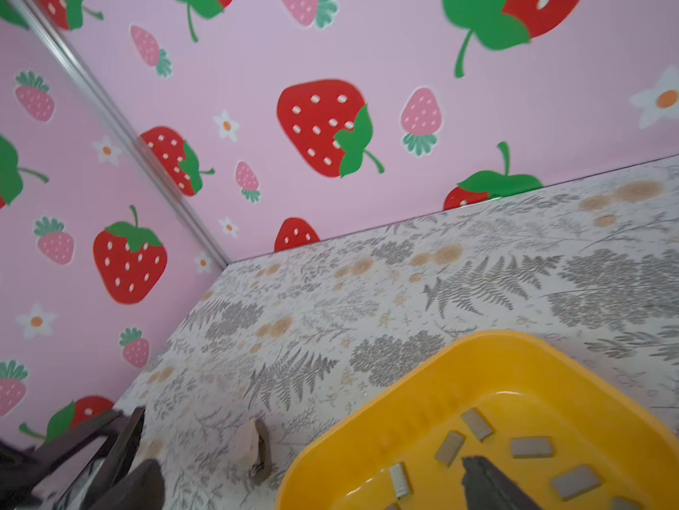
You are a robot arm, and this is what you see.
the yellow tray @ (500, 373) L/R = right
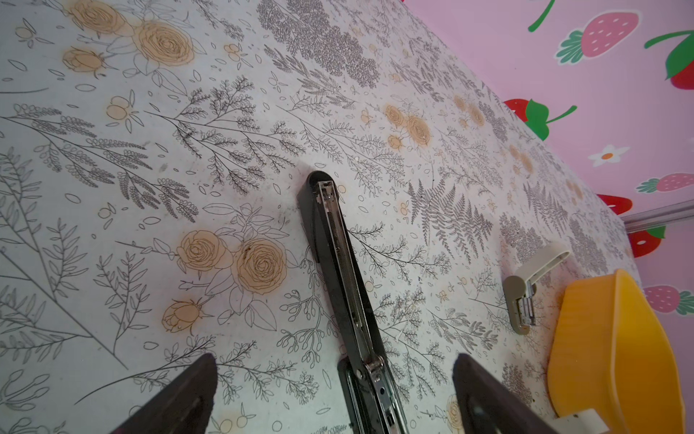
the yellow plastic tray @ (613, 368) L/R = right
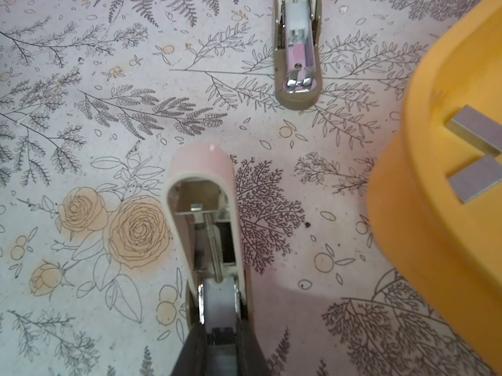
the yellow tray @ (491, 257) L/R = right
